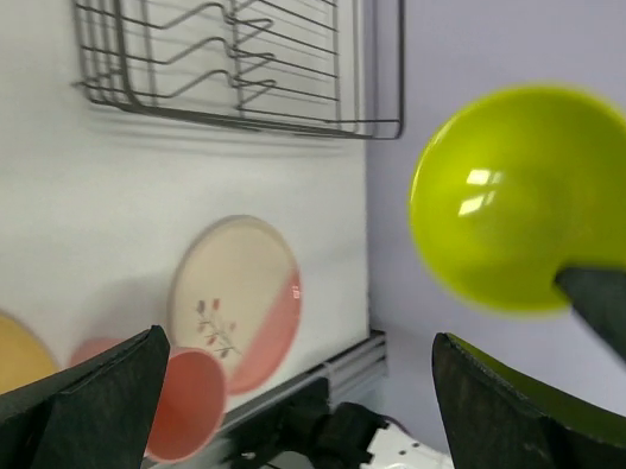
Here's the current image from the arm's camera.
Suppose the pink cup is slid to the left in the camera's view while the gripper stays still. Relative to the gripper, is the pink cup moving toward it or away from it?
A) away from it
B) toward it
-> A
Which gripper side, right or left, should face away from the pink cup for a sideways push, as the camera sees it?
A) right
B) left
-> A
